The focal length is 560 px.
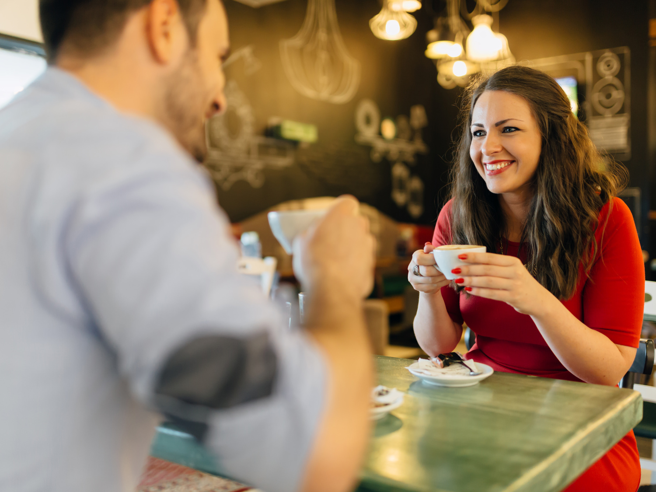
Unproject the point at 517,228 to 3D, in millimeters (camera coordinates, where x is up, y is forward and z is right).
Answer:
(54, 1722, 582)

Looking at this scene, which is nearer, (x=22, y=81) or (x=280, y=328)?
(x=280, y=328)

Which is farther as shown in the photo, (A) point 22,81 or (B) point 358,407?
(A) point 22,81

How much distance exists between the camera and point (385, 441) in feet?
2.85

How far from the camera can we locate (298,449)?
0.47 m

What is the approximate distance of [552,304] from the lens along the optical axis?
1.28 meters

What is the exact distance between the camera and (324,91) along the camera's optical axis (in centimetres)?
679

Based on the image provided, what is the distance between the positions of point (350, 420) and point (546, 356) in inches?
45.3

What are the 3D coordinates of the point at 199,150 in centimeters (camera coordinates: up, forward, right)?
(12, 70, -16)

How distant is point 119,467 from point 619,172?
5.59 ft

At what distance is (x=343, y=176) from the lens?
7.08m

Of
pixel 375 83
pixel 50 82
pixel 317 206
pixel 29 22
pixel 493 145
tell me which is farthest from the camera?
pixel 375 83

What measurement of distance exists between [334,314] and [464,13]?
8.38 meters

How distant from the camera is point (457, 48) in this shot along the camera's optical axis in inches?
199

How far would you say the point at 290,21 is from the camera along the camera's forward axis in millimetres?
6331

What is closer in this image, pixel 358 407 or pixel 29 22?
pixel 358 407

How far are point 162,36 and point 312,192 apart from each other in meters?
6.08

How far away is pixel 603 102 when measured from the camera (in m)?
6.77

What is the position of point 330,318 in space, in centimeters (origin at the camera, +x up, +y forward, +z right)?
(-7, 57, 0)

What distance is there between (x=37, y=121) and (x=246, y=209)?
5371mm

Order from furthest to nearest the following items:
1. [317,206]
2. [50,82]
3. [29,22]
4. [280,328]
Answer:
[317,206]
[29,22]
[50,82]
[280,328]

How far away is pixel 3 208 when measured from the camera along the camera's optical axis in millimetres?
508

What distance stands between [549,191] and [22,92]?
137 cm
